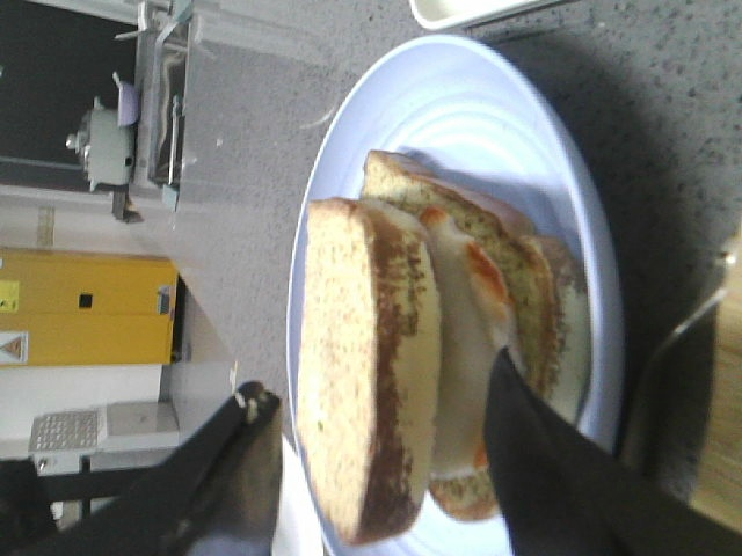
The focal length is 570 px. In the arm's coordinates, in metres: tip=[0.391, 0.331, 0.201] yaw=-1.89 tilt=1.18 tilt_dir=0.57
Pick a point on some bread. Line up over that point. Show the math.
Bread: pixel (369, 359)
Going straight down, the gripper lands at: (598, 417)
Offset right in the image ~ -0.024 m
Offset up in the image ~ 0.015 m
Image right, in the arm's axes = (cos(yaw), sin(yaw)) = (cos(-1.89), sin(-1.89)) = (-0.314, -0.949)
Image up, in the arm's axes = (-sin(yaw), cos(yaw)) = (0.949, -0.314)
Move = offset right * image right + offset up * image up = -0.024 * (-0.314, -0.949) + 0.015 * (0.949, -0.314) = (0.022, 0.018) m
Target = tip + move = (0.391, 0.331) + (0.022, 0.018) = (0.413, 0.349) m
Length of the move = sqrt(0.022**2 + 0.018**2) = 0.028 m
Already lined up (within 0.02 m)? 0.028 >= 0.02, so no
